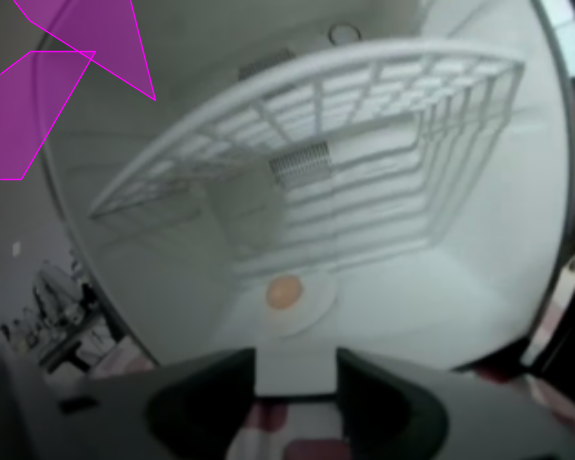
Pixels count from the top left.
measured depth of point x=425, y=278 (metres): 0.201
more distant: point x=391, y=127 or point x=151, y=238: point x=391, y=127
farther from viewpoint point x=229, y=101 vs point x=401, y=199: point x=401, y=199
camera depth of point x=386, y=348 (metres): 0.143
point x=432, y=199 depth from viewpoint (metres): 0.232
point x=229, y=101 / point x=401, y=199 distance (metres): 0.261
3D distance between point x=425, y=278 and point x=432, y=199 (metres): 0.115
